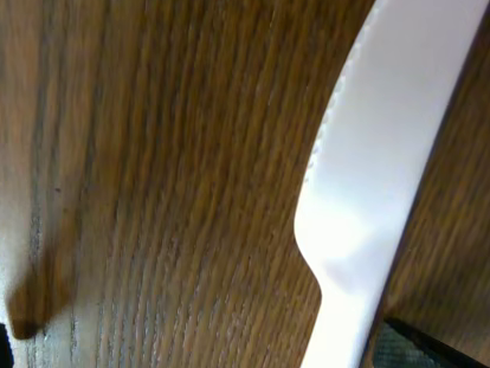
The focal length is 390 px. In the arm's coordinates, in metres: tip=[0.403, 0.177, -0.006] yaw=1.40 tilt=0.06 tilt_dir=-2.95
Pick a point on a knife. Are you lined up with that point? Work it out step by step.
Knife: pixel (400, 72)
Spot straight below the gripper: (192, 333)
Error right in the image ≈ 0.039 m
Error up in the image ≈ 0.064 m
Image right, in the arm's axes = (cos(yaw), sin(yaw)) = (cos(1.40), sin(1.40)) = (0.170, 0.985)
Image up, in the arm's axes = (-sin(yaw), cos(yaw)) = (-0.985, 0.170)
Move = error right × image right + error up × image up = 0.039 × (0.170, 0.985) + 0.064 × (-0.985, 0.170) = (-0.056, 0.049) m
Target = tip + move = (0.403, 0.177) + (-0.056, 0.049) = (0.347, 0.226) m
Distance to move = √((-0.056)² + 0.049²) = 0.074 m
Lined up (within 0.02 m)? 0.074 ≥ 0.02, so no
